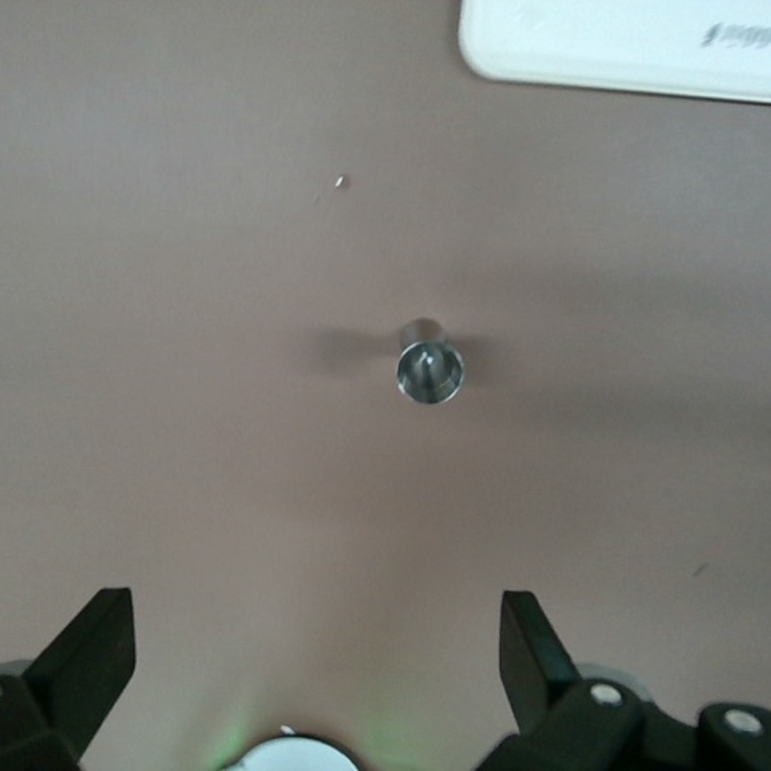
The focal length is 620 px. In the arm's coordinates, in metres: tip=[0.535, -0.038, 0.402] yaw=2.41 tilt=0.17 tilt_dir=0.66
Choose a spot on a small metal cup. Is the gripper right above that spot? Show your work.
Small metal cup: at (432, 370)
Going straight down, the gripper lands at: (358, 347)
Gap right in the picture: about 0.056 m
Gap up in the picture: about 0.003 m
Picture right, in the arm's axes = (cos(yaw), sin(yaw)) = (cos(2.41), sin(2.41)) = (-0.744, 0.668)
Picture up, in the arm's axes = (-sin(yaw), cos(yaw)) = (-0.668, -0.744)
Move = gap right * picture right + gap up * picture up = 0.056 * (-0.744, 0.668) + 0.003 * (-0.668, -0.744) = (-0.044, 0.035) m
New position = tip + move = (0.535, -0.038) + (-0.044, 0.035) = (0.491, -0.003) m
Length of the move = sqrt((-0.044)^2 + 0.035^2) = 0.056 m
Lined up (within 0.02 m)? 0.056 >= 0.02, so no
